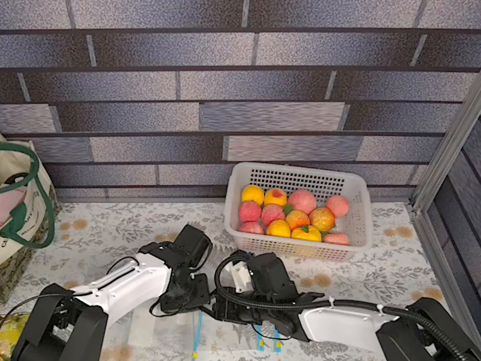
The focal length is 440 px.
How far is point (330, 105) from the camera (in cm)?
105.2
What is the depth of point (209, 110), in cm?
106.0
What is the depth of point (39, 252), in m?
1.12
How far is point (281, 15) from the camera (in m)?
0.90
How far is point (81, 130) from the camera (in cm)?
110.1
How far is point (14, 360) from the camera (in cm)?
54.6
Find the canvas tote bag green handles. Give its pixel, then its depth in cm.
(6, 215), 92.2 cm
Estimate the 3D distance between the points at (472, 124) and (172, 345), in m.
0.89
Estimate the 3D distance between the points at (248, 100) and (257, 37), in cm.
14.8
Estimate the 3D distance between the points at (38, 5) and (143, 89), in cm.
27.0
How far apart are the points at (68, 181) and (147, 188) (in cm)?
22.2
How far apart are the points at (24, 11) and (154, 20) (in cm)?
25.9
